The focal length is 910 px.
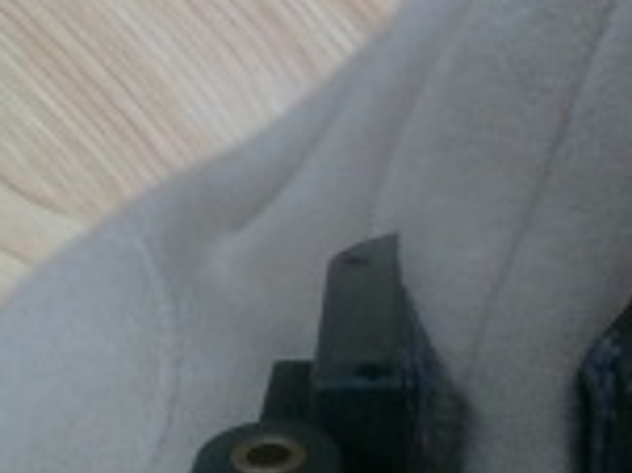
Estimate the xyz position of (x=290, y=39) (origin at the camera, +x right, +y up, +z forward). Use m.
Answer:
(-0.004, 0.036, 0.172)

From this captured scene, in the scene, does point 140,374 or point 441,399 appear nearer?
point 441,399

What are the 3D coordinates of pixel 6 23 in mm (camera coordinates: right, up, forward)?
(-59, 41, 181)

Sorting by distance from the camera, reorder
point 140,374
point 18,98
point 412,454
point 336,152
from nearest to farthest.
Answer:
point 412,454 → point 140,374 → point 336,152 → point 18,98

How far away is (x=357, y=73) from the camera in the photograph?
162 mm

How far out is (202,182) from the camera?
15.2 cm

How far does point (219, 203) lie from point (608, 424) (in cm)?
8.7

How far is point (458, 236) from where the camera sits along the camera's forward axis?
0.090 m

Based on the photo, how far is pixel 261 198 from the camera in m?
0.151

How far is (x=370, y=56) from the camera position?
6.41 inches

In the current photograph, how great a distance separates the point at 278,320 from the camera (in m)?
0.130

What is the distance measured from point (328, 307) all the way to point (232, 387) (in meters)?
0.040

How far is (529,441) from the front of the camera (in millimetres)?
84

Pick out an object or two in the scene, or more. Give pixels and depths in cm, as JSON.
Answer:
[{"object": "cloth", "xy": [546, 295], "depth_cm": 8.4}]

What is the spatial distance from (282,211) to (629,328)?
7.1 centimetres

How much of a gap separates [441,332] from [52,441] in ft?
0.192

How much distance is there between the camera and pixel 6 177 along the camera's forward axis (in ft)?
0.534

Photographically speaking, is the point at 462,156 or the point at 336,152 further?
the point at 336,152
